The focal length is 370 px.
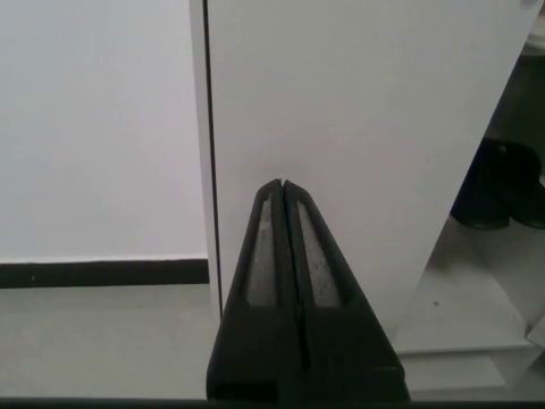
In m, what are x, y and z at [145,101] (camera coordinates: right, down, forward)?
(-0.189, -0.153, 0.547)

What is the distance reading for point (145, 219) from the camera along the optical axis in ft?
2.22

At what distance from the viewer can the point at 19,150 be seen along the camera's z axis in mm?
572

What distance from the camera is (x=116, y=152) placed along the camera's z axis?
592mm

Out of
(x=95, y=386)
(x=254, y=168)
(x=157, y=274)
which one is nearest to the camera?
(x=254, y=168)

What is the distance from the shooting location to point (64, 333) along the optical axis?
0.68 meters

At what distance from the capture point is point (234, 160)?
0.31 m

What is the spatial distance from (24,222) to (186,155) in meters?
0.34

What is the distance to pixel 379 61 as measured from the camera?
275 mm

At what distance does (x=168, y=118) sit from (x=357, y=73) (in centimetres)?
36.6

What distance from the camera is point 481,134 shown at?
0.33 m

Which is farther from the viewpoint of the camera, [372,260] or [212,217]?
[372,260]

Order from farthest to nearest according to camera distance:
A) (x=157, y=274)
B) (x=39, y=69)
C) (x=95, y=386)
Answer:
(x=157, y=274) → (x=95, y=386) → (x=39, y=69)

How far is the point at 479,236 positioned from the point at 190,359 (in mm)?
575

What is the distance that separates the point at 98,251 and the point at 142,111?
315mm

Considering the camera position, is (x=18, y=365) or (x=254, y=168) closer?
(x=254, y=168)

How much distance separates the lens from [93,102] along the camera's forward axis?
0.54 m

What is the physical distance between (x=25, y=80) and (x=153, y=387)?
1.723 feet

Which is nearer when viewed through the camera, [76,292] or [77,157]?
[77,157]

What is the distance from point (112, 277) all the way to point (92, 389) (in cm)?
21.1

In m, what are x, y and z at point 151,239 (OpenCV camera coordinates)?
(-0.234, 0.067, 0.707)

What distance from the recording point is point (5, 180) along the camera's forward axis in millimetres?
599

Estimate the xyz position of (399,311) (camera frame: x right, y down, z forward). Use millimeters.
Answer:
(160, 136, 480)
